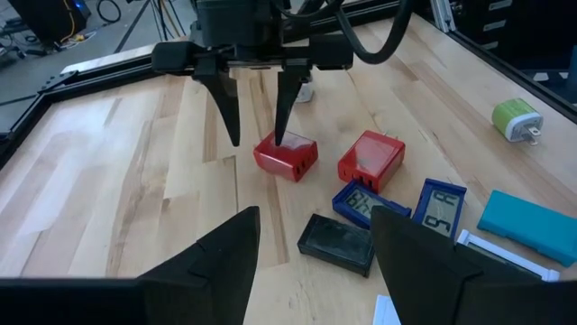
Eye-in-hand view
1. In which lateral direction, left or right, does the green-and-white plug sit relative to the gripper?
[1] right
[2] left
1
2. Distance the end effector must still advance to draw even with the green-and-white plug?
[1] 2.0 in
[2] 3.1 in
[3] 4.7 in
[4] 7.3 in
4
